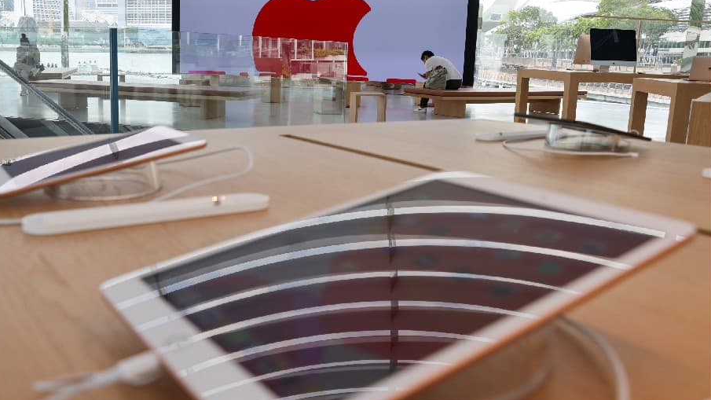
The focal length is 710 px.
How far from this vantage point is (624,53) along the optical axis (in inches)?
211

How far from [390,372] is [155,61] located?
327cm

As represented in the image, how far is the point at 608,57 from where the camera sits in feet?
17.4

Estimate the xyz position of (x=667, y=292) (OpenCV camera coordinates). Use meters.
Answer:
(0.19, 0.06, 0.44)

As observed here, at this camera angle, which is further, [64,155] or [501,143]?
[501,143]

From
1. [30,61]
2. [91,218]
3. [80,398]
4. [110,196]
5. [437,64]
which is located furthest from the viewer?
[437,64]

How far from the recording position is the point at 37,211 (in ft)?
2.00

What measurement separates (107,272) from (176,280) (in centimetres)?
14

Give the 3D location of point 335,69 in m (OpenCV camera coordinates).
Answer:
(-0.11, -0.72, 3.90)

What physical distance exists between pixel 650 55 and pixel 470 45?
2.14 meters

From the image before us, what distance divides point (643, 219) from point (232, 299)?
0.20m

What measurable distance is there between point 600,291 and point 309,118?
346cm

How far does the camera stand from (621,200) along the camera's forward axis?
2.38ft

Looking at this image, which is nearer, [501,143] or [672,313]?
[672,313]

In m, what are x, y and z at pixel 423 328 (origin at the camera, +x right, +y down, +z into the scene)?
(0.03, 0.05, 0.27)

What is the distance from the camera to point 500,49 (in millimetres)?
9325

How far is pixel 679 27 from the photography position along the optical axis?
6.68 m

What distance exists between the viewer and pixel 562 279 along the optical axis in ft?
1.00

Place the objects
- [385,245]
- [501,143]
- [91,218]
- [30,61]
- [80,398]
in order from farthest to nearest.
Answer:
[30,61] > [501,143] > [91,218] > [385,245] > [80,398]

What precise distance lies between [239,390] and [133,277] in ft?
0.44

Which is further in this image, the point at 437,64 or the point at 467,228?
the point at 437,64

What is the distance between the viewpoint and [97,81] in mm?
3246

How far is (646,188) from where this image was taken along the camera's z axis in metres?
0.79
